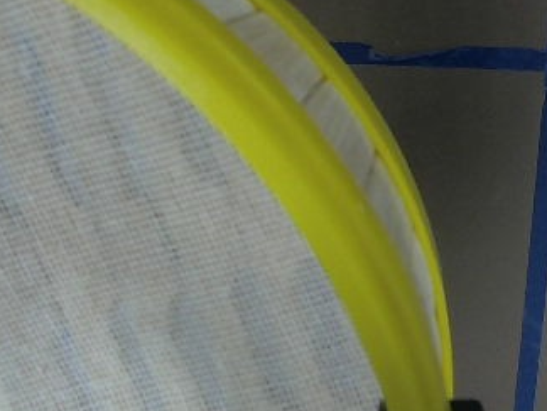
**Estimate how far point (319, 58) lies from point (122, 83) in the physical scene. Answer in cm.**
3.5 centimetres.

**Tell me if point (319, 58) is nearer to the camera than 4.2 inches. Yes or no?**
No.

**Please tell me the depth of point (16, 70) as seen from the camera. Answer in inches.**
5.7 inches.

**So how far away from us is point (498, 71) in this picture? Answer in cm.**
33.5 centimetres.

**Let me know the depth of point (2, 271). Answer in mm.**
164 millimetres.

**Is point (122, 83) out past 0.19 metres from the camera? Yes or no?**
No.

